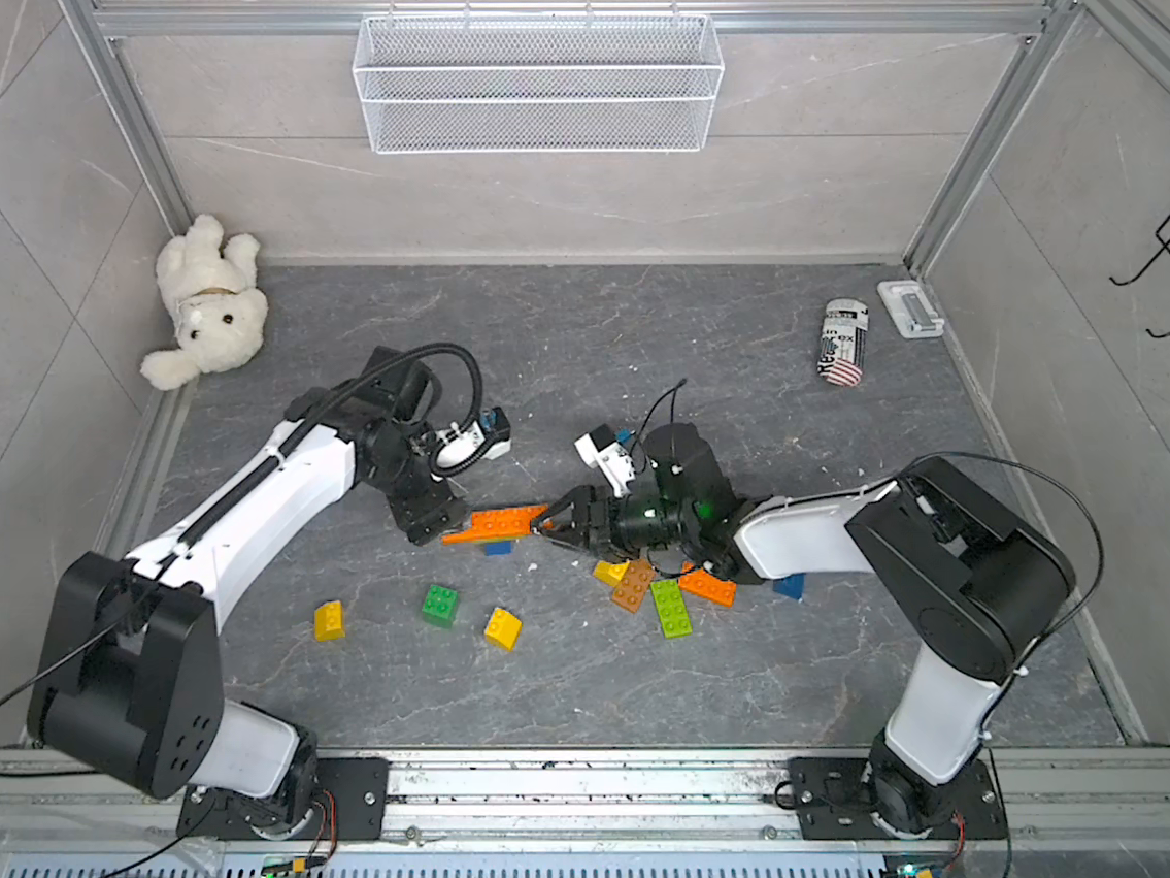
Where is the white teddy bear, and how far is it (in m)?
(216, 305), 1.053 m
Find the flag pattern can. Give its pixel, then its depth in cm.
(843, 318), 111.1 cm
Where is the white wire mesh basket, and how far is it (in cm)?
(649, 93), 95.5 cm
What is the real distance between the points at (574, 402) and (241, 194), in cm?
60.9
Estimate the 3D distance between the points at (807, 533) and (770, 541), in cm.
5.6
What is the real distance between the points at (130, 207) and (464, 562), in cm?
68.7
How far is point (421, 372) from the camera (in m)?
0.726
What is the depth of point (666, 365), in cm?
110.7
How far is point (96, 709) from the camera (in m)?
0.441
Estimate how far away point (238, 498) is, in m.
0.518
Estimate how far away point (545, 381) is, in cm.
108.8
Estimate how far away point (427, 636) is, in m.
0.859
